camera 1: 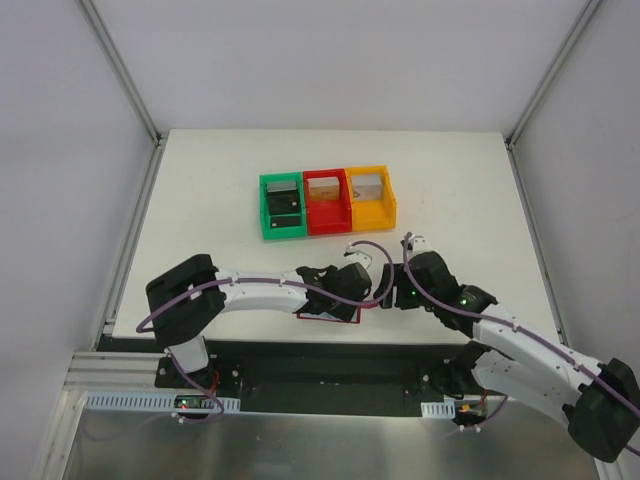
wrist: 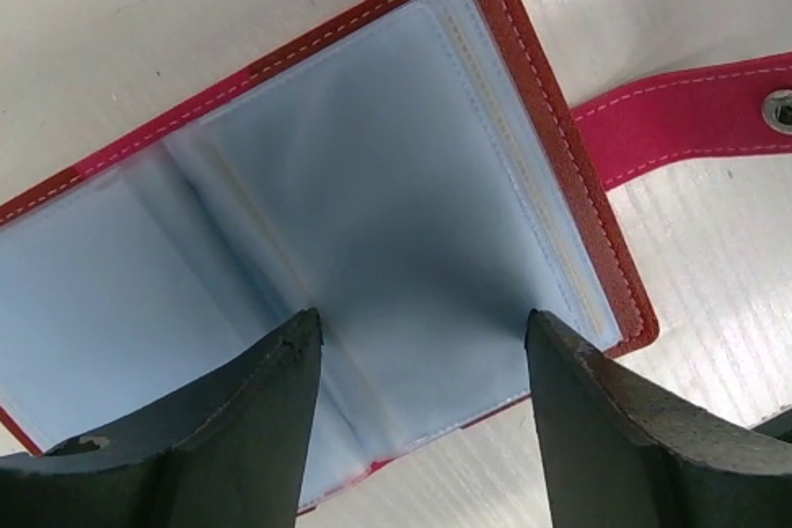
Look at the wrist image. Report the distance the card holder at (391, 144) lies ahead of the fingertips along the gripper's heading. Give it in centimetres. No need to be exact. 2
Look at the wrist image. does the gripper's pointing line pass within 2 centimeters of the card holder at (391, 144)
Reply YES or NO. NO
